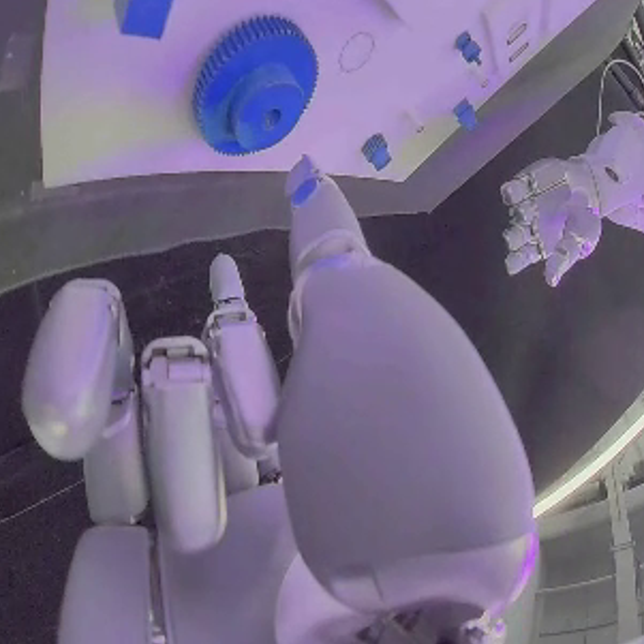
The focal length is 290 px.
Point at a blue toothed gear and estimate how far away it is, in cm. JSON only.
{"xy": [253, 86], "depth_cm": 9.9}
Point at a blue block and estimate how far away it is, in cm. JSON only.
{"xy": [135, 16], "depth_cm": 5.0}
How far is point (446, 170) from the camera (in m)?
0.461
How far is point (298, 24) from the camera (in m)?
0.104
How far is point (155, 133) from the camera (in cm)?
11.4
